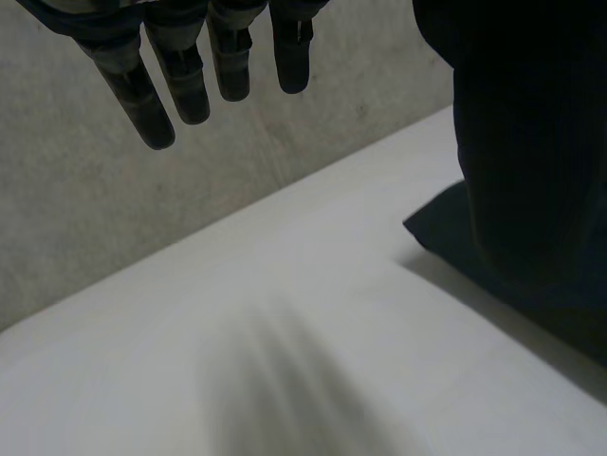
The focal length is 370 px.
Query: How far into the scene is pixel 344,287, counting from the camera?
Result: approximately 365 mm
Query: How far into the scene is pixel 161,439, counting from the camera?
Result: approximately 271 mm
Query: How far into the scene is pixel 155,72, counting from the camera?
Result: approximately 594 mm
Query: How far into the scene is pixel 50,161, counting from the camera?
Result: approximately 572 mm
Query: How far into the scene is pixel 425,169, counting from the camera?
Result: approximately 548 mm
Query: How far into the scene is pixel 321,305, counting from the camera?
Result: approximately 352 mm
